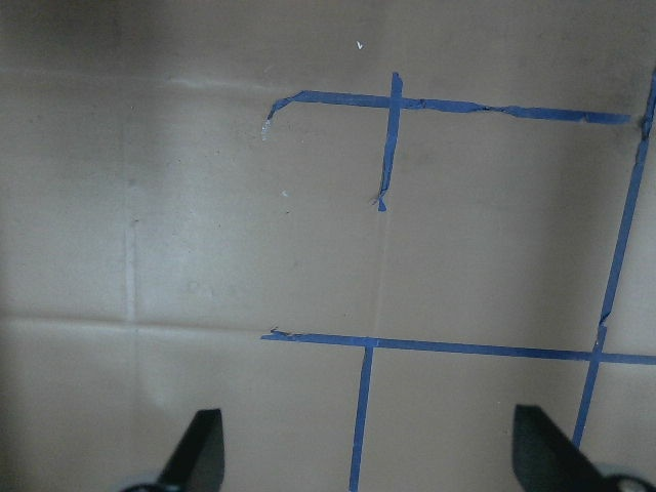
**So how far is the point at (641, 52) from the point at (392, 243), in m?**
0.284 m.

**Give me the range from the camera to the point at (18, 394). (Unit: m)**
0.510 m.

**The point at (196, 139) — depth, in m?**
0.448 m.

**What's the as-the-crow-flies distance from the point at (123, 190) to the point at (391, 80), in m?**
0.274 m.

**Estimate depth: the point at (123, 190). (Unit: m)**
0.459 m.

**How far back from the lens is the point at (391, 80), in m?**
0.435 m.

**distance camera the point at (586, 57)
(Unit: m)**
0.431 m.

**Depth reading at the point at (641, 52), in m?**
0.430 m.

